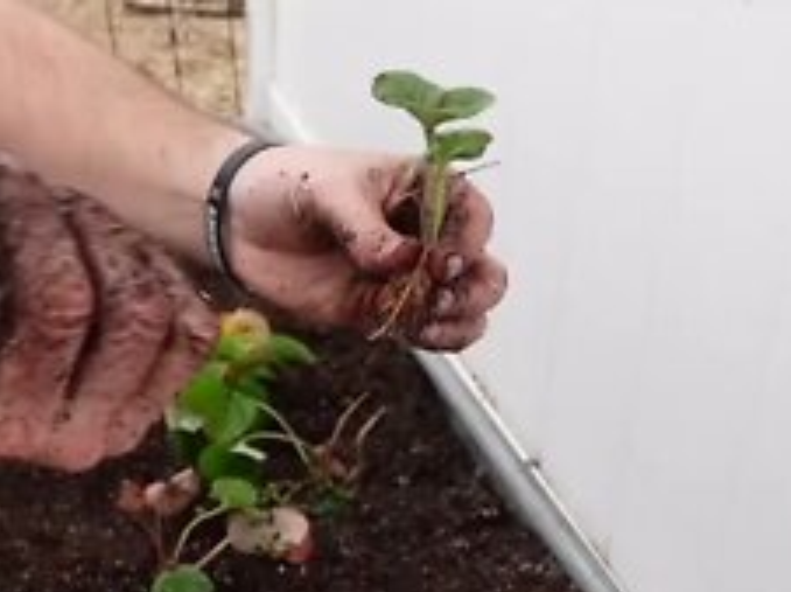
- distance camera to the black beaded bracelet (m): 1.6
